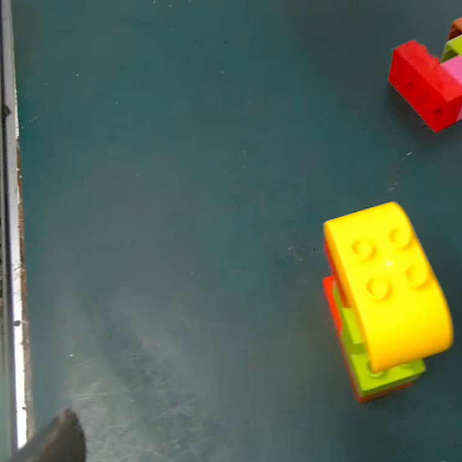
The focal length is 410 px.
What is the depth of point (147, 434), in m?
0.23
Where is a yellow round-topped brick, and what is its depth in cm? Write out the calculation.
Position in the image: (389, 283)
Opposite edges: (346, 300), (431, 268)
Apparent size = √((431 - 346)² + (300 - 268)²) = 91 px
Actual size ≈ 3.8 cm
Distance = focal length × actual size / apparent size = 410 × 3.8 / 91 = 17.1 cm
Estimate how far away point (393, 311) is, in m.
0.17
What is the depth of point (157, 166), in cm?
32.3
